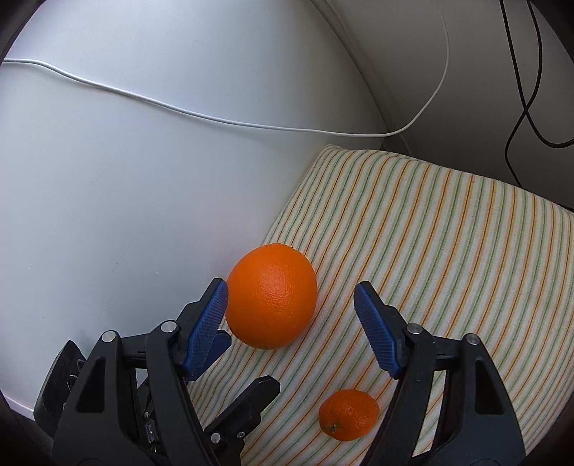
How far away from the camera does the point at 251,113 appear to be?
0.543 ft

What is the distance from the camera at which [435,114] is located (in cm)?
20.2

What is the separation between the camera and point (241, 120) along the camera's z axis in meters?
0.16

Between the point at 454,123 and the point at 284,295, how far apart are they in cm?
27.3

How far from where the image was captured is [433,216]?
0.399 feet

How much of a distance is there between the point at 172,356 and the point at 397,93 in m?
0.32

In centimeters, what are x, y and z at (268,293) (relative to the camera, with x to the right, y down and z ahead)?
(-1.1, 3.8, 12.2)

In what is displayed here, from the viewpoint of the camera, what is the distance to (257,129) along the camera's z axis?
175 millimetres

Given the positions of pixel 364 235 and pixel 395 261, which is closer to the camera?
pixel 395 261

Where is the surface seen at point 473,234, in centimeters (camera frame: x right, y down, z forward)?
(11.3, 0.4, 10.0)

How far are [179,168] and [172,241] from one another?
0.06 meters

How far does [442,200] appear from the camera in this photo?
120 millimetres

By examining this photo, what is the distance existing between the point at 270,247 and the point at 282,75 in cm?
15.6

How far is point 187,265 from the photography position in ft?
0.56

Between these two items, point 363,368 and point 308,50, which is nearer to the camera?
point 363,368

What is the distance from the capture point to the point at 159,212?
0.14m
